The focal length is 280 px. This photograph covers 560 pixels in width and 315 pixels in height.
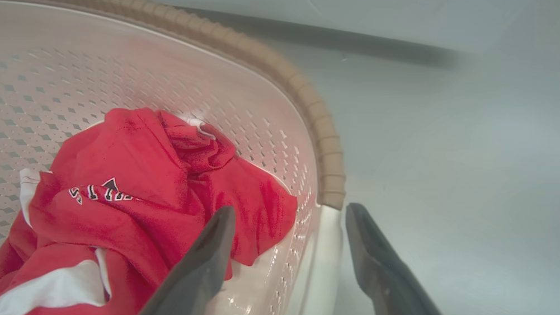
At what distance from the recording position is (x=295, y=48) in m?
0.342

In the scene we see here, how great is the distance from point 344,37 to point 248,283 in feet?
0.892

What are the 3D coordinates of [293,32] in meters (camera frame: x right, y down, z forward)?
(0.016, -0.150, 0.350)

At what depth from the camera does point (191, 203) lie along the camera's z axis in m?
0.190

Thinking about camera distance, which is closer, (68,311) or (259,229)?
(68,311)

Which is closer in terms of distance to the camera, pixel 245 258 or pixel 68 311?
pixel 68 311

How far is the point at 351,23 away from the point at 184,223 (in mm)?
234

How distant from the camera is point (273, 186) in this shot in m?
0.221

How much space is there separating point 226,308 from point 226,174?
0.106m

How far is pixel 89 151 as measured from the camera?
0.624ft

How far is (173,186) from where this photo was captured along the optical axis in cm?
18.5

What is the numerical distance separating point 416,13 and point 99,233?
28.6 cm

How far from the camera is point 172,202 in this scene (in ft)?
0.601

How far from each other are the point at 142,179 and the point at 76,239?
52 mm

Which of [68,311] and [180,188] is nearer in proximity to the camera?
[68,311]

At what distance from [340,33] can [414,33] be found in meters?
0.089

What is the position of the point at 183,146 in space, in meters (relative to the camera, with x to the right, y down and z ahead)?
(-0.071, -0.007, 0.207)

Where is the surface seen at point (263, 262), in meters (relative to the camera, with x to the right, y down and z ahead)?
(-0.014, 0.085, 0.218)

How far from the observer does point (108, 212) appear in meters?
0.173

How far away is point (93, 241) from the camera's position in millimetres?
160

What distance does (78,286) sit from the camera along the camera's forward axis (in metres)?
0.135
